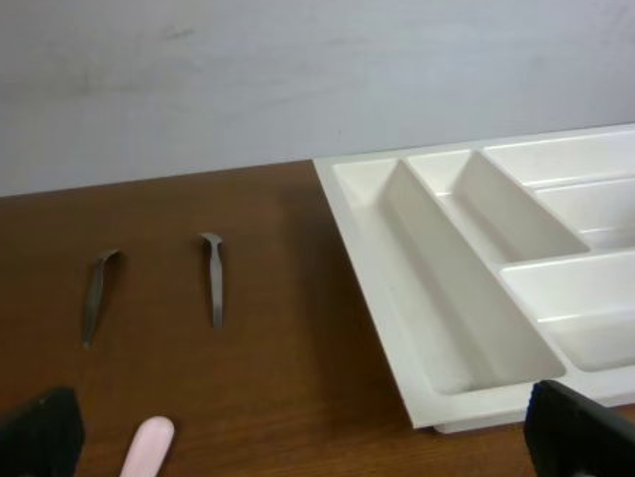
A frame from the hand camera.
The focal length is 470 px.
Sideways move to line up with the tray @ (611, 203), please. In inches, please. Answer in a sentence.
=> The arm's lateral step to align the jaws with the tray @ (611, 203) is 11.0 in to the right.
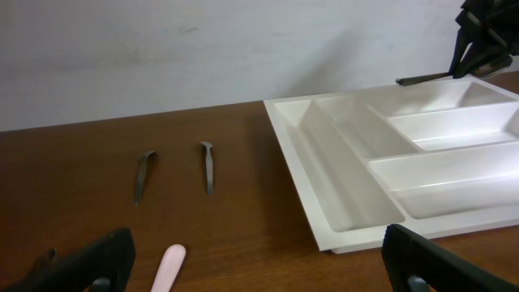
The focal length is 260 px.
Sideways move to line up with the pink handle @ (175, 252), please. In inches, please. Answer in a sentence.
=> The arm's lateral step to align the jaws with the pink handle @ (175, 252) is 3.5 in to the left.
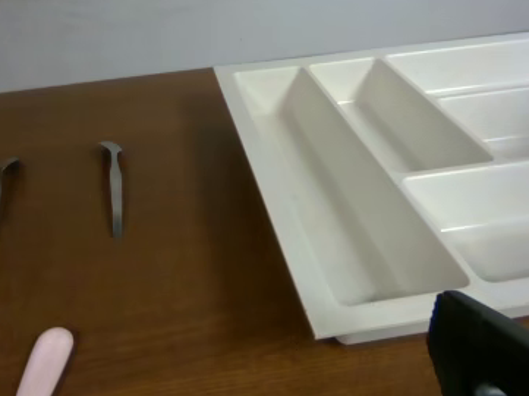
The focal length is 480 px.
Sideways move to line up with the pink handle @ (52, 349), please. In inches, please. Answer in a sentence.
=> The arm's lateral step to align the jaws with the pink handle @ (52, 349) is 3.6 in to the left.
